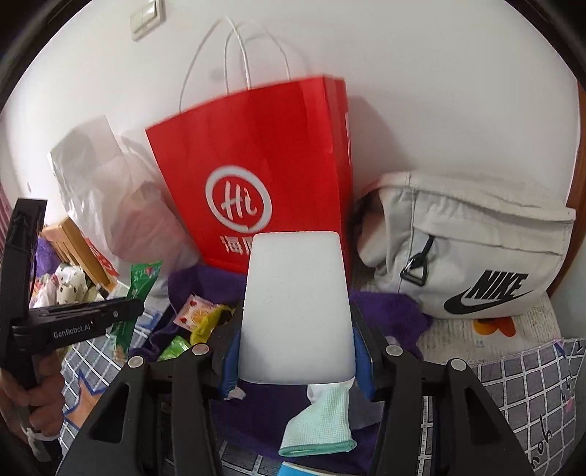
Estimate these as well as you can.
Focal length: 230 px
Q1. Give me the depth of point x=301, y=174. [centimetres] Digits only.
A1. 20.6

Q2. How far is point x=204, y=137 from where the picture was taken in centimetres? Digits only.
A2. 20.1

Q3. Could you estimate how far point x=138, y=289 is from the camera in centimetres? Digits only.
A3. 19.4

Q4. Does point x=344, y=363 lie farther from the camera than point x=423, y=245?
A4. no

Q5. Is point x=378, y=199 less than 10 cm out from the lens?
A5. no

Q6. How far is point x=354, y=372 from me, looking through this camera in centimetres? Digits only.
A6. 8.6

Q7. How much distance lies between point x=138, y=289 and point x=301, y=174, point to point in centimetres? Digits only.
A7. 20.8

